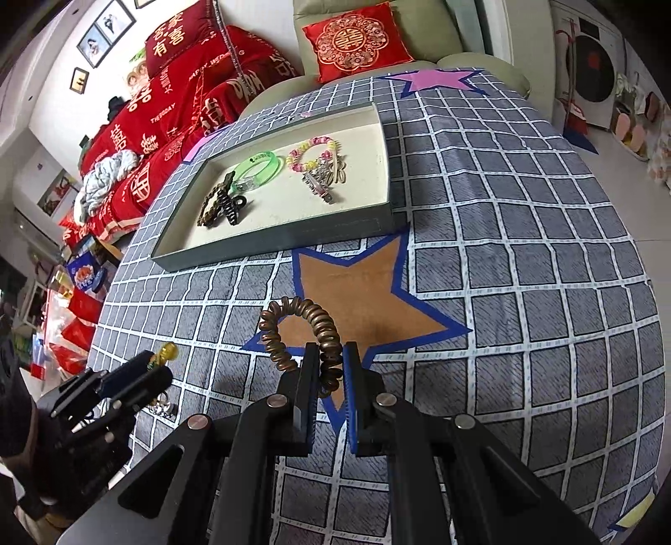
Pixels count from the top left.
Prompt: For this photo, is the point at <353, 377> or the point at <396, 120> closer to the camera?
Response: The point at <353, 377>.

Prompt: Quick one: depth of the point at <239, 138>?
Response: 44.8 cm.

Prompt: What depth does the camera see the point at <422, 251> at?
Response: 18.4 cm.

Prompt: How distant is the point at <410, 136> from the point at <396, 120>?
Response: 5.4 cm.

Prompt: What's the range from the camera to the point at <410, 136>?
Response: 26.3 cm.

